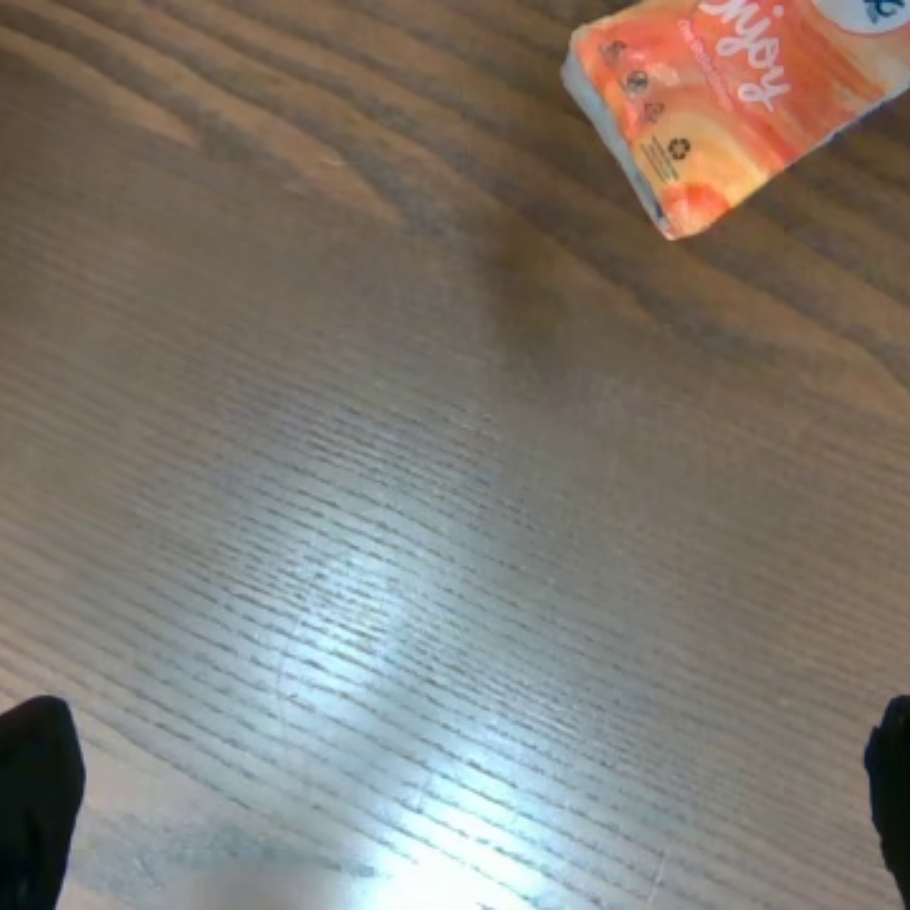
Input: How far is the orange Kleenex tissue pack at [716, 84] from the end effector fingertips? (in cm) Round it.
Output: Distance from the claw tips to the orange Kleenex tissue pack at [716, 84] is estimated at 15 cm.
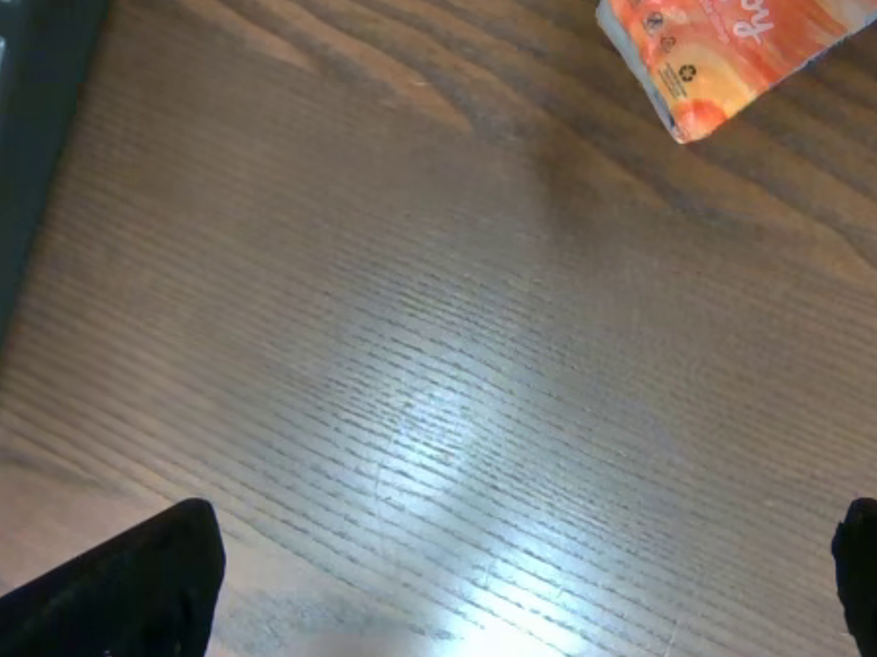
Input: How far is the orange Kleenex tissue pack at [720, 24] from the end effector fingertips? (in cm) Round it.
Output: Distance from the claw tips to the orange Kleenex tissue pack at [720, 24] is estimated at 15 cm.
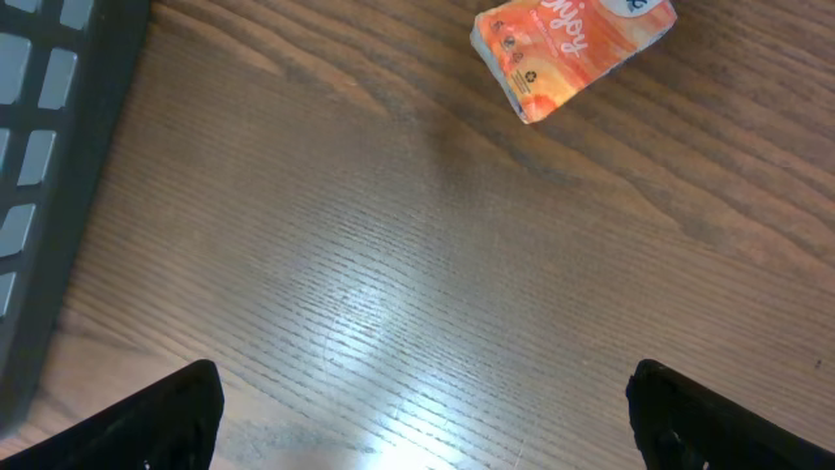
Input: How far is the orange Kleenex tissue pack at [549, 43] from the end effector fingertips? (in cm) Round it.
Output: Distance from the claw tips to the orange Kleenex tissue pack at [549, 43] is estimated at 15 cm.
